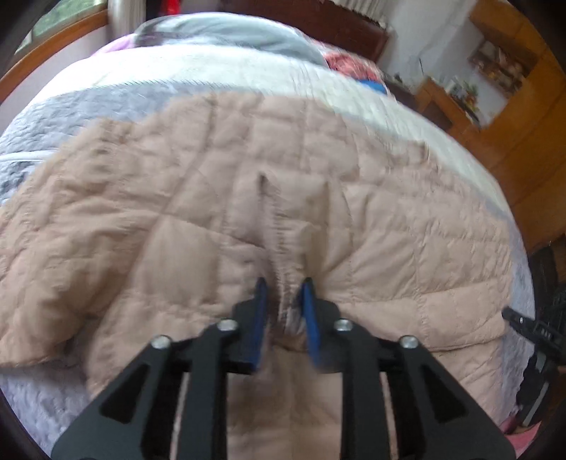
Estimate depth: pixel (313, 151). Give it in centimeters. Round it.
around 18 cm

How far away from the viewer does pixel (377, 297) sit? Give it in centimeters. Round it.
around 15 cm

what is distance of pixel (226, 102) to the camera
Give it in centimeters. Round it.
around 18 cm

